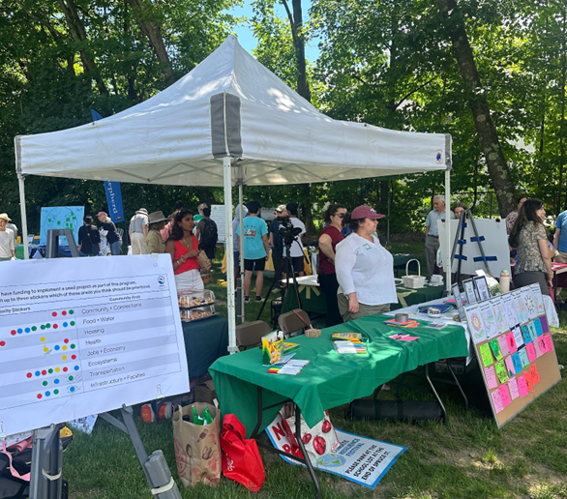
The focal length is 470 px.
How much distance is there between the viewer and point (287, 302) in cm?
550

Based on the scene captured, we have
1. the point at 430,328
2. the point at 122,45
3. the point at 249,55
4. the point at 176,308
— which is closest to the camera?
the point at 176,308

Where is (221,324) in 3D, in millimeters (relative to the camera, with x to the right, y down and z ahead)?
(-497, 596, 3734)

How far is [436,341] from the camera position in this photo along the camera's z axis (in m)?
3.01

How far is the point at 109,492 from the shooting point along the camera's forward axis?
98.9 inches

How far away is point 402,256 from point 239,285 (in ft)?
11.2

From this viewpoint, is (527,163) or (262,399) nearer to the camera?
(262,399)

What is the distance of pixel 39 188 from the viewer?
1616 centimetres

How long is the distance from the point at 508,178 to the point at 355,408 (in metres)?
6.52

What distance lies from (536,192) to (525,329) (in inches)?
312

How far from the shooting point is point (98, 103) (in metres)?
15.3

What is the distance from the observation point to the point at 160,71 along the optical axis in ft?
46.0

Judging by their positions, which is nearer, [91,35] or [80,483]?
[80,483]

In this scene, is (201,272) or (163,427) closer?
(163,427)

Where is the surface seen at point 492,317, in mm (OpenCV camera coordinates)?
(1496, 490, 3398)

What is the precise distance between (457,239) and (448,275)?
1.80ft

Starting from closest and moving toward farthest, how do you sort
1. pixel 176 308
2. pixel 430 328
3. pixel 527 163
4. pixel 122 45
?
pixel 176 308 → pixel 430 328 → pixel 527 163 → pixel 122 45

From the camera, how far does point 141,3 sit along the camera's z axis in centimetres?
1232

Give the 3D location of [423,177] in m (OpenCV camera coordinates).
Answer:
(3.45, -1.78, 11.69)

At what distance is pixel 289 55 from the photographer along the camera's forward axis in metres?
15.6

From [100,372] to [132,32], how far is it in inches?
707

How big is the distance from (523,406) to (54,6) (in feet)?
60.2

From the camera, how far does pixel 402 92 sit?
12321 mm
